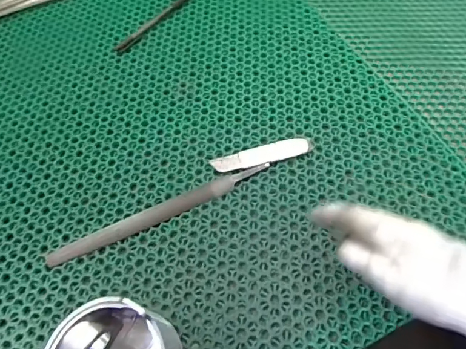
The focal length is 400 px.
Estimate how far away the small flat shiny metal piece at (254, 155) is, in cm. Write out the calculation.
Edges: (213, 168), (311, 143)
Actual size ≈ 11.4 cm
Apparent size = sqrt((311 - 213)^2 + (168 - 143)^2) = 101 px
Distance = focal length * actual size / apparent size = 400 * 11.4 / 101 = 45.1 cm
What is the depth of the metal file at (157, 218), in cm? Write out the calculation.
Edges: (46, 264), (270, 164)
Actual size ≈ 26.0 cm
Apparent size = sqrt((270 - 46)^2 + (264 - 164)^2) = 245 px
Distance = focal length * actual size / apparent size = 400 * 26.0 / 245 = 42.4 cm
